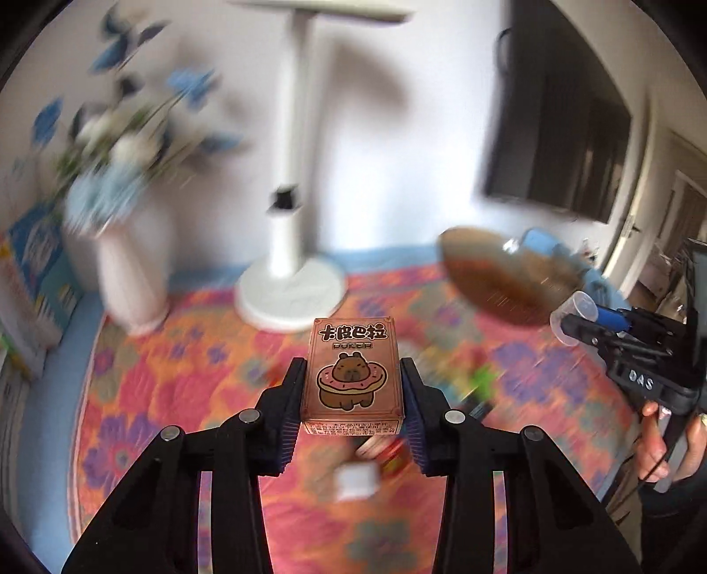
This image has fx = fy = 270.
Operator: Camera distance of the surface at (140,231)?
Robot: Roughly 339 mm
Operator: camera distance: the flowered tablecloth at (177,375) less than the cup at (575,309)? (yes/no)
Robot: No
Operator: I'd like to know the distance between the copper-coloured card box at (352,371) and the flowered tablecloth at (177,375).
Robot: Roughly 250 mm
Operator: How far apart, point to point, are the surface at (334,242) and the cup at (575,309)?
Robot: Roughly 414 mm
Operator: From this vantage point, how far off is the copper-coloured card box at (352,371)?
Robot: Roughly 109 mm
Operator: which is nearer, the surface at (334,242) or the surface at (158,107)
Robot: The surface at (158,107)
